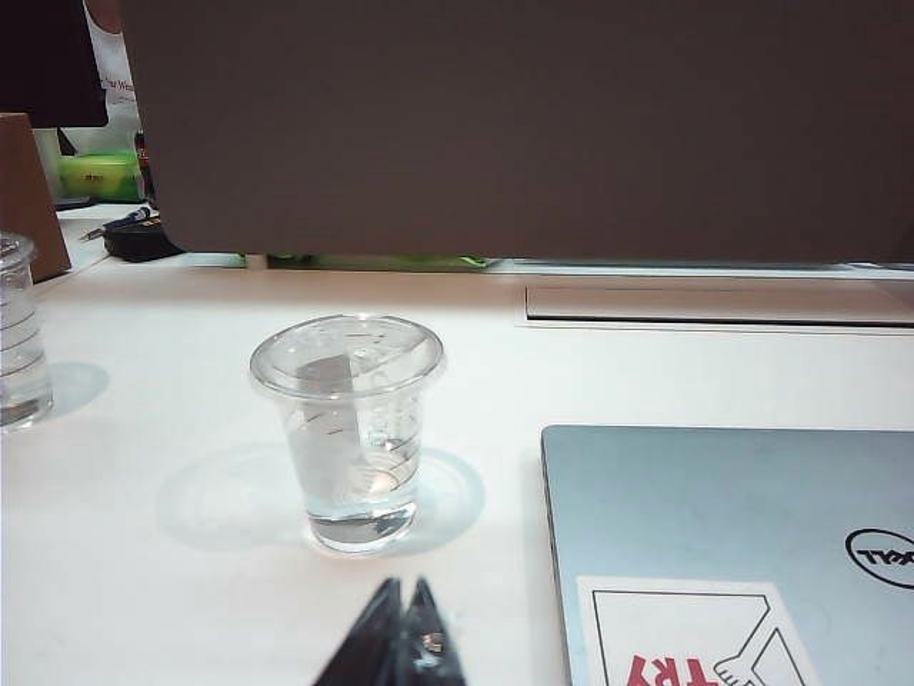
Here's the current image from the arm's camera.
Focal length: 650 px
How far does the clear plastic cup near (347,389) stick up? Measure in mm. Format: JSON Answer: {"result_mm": 109}
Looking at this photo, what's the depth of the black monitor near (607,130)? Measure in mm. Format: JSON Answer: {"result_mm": 658}
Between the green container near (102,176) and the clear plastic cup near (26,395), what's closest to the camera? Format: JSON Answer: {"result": "clear plastic cup"}
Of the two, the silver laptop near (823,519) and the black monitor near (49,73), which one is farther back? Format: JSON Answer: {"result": "black monitor"}
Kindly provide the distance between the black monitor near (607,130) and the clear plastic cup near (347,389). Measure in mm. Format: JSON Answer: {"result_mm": 473}
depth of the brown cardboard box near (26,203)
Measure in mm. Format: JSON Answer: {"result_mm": 681}
